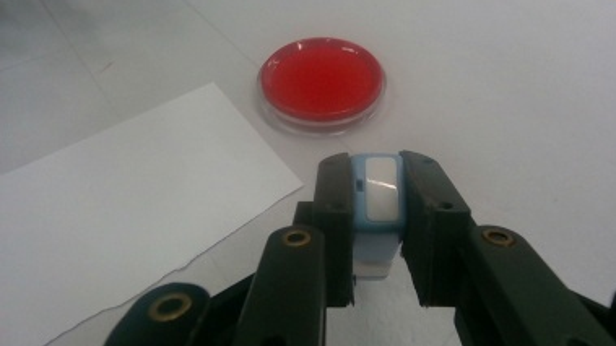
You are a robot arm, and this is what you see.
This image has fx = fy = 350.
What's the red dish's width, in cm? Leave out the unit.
7.5
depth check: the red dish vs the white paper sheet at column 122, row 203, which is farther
red dish
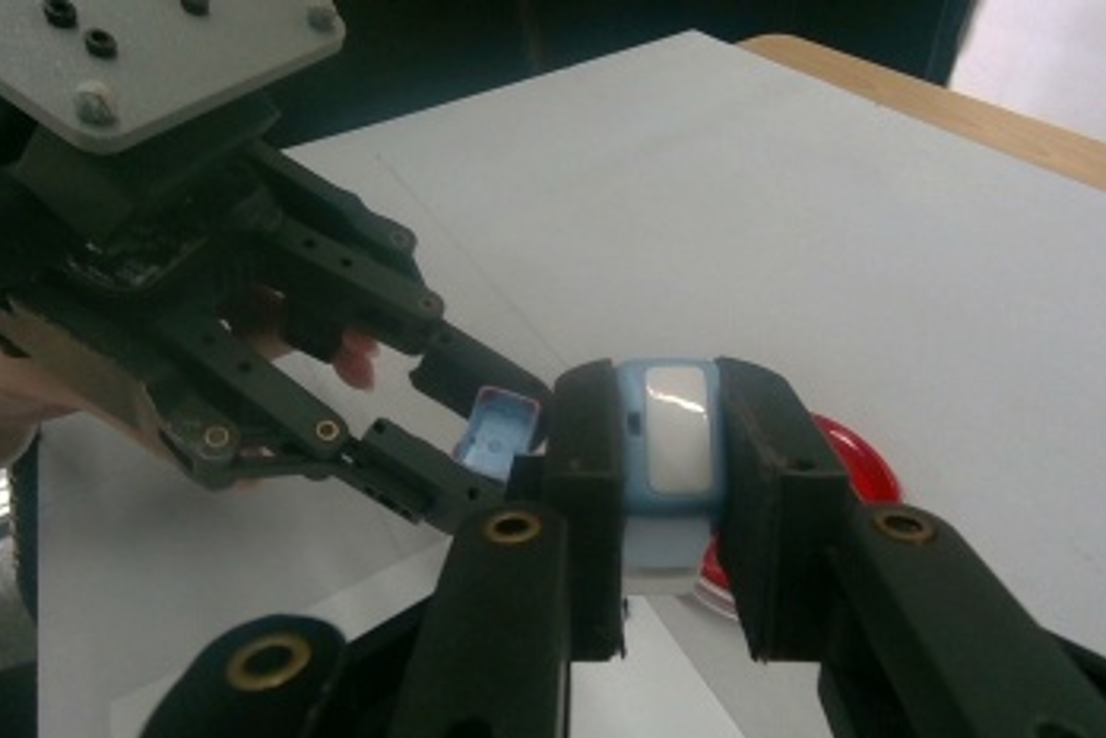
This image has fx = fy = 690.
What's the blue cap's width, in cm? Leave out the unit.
1.7
